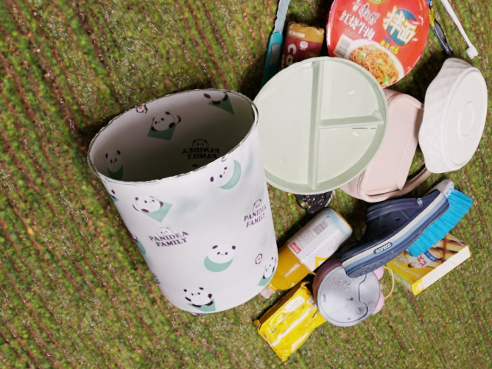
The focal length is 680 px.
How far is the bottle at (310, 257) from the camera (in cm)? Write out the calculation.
Edge pixels: (260, 294), (343, 218)
Real size ≈ 19.2 cm
Size in the image = √((343 - 260)² + (294 - 218)²) = 113 px
Distance = focal length × real size / size in the image = 680 × 19.2 / 113 = 115.5 cm
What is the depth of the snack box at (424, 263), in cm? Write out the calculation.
Edge pixels: (399, 281), (458, 239)
Real size ≈ 13.9 cm
Size in the image = √((458 - 399)² + (281 - 239)²) = 72 px
Distance = focal length × real size / size in the image = 680 × 13.9 / 72 = 131.3 cm
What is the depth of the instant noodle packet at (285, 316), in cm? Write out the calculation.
Edge pixels: (256, 329), (310, 282)
Real size ≈ 13.0 cm
Size in the image = √((310 - 256)² + (329 - 282)²) = 72 px
Distance = focal length × real size / size in the image = 680 × 13.0 / 72 = 122.8 cm
